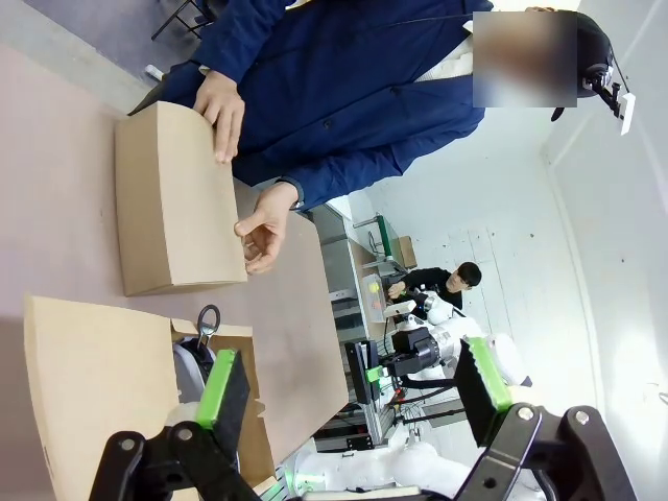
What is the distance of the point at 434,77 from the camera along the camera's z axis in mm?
612

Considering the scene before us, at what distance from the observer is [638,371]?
2.169 metres

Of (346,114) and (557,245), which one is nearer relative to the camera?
(346,114)

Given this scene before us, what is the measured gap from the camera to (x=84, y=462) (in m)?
0.208

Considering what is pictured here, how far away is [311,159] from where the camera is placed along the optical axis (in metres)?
0.768

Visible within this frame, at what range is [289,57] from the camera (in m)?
0.624

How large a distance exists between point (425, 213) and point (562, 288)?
1661mm

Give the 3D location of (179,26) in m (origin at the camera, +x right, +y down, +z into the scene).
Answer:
(-0.925, -1.371, 1.838)

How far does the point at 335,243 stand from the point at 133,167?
2.052m

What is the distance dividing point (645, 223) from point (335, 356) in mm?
2411

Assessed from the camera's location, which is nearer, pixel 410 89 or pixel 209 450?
pixel 209 450

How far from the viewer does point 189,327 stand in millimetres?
420

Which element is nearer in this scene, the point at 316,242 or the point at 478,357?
the point at 478,357

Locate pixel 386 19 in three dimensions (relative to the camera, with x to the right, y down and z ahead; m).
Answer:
(0.092, -0.413, 0.567)

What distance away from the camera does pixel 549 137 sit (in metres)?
3.411

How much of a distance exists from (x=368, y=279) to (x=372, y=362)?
1732 millimetres

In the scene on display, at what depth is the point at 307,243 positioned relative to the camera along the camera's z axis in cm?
113.5

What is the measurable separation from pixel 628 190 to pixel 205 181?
9.581 ft

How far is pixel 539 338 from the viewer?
327.2cm

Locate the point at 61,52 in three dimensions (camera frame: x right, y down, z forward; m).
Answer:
(-1.043, -0.778, 1.021)

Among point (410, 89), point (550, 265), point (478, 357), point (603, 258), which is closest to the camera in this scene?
point (478, 357)

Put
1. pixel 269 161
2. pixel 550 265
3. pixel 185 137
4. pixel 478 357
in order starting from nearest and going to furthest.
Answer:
pixel 478 357, pixel 185 137, pixel 269 161, pixel 550 265

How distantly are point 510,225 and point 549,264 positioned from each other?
0.574 meters
